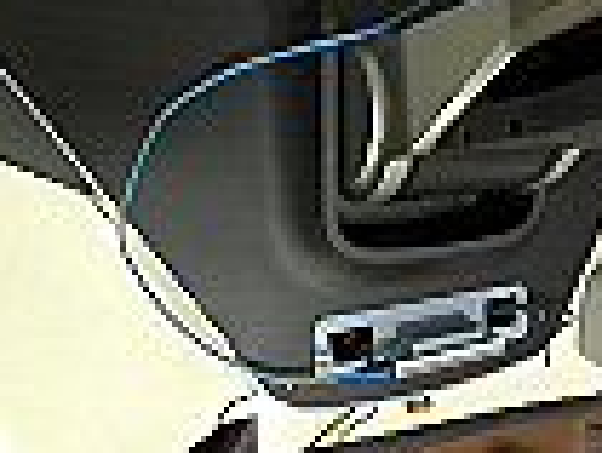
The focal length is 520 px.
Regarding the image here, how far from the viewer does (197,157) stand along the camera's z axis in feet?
1.251

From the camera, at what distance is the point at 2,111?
14.44 inches

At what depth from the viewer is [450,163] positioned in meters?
0.360

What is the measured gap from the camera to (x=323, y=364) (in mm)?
423

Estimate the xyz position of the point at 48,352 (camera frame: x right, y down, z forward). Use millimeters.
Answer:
(-328, 165, 704)

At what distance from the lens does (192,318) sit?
45.7cm

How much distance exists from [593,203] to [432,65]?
1.037 ft

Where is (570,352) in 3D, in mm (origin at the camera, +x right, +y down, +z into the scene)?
(542, 254, 1017)

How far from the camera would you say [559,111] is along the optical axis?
23.8 centimetres

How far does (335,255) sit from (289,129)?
104mm

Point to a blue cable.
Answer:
(123,215)

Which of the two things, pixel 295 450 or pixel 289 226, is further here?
pixel 295 450

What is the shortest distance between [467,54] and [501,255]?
25.1 centimetres

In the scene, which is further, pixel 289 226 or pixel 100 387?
pixel 100 387

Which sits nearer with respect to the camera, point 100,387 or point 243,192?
point 243,192

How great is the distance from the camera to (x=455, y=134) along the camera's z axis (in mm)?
328

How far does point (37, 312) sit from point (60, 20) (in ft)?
1.487

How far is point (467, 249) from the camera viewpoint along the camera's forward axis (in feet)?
1.432
